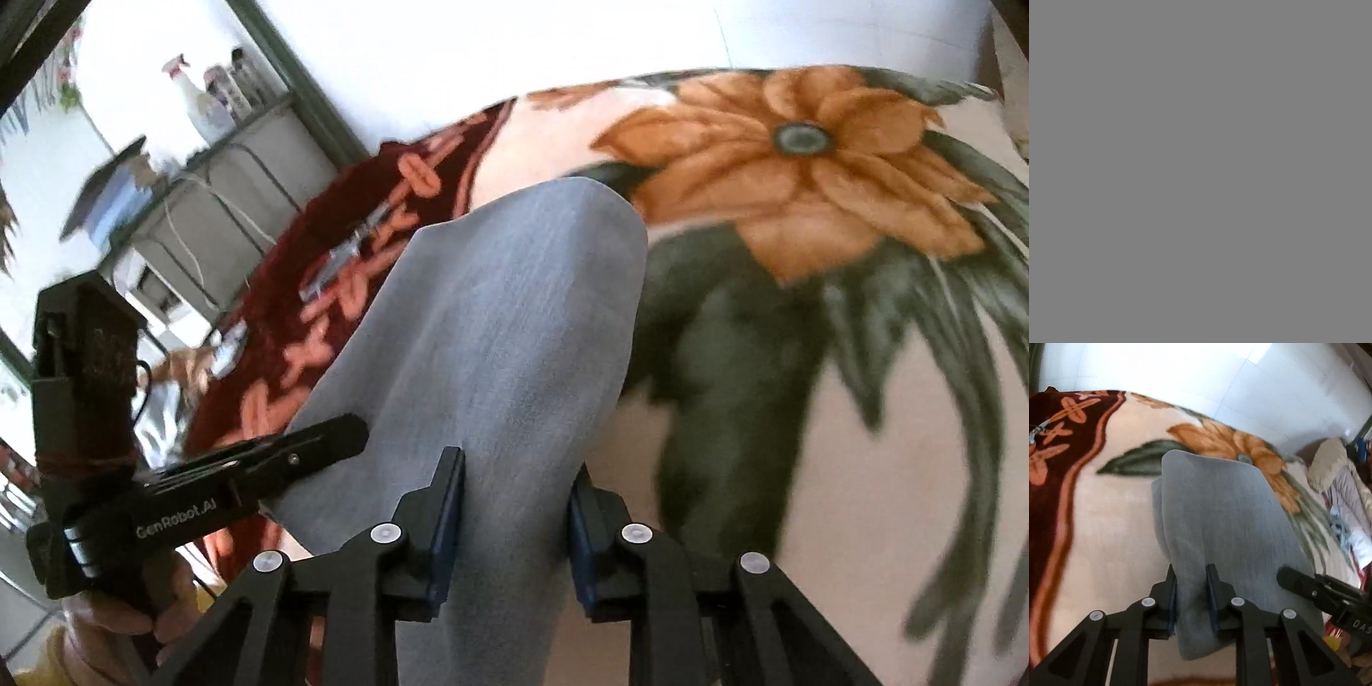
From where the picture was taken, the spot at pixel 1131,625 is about 5.8 cm away.
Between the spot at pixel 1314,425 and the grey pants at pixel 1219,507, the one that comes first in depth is the grey pants at pixel 1219,507.
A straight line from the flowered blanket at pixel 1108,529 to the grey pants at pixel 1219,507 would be 14.4 cm long.
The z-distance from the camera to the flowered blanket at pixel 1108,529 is 19.6 cm.
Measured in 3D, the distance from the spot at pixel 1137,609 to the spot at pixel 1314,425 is 117.6 cm.
